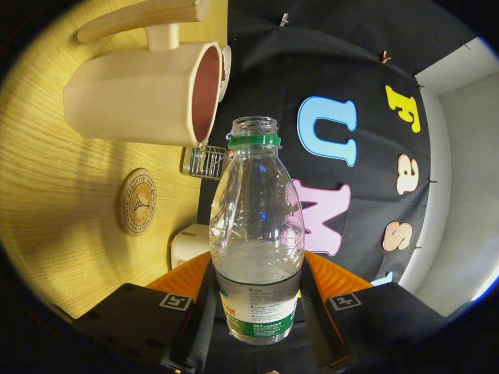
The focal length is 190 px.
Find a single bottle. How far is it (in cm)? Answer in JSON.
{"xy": [257, 217], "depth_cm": 9.4}
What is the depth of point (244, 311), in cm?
8.8
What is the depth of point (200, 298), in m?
0.071
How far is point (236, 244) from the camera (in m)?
0.093
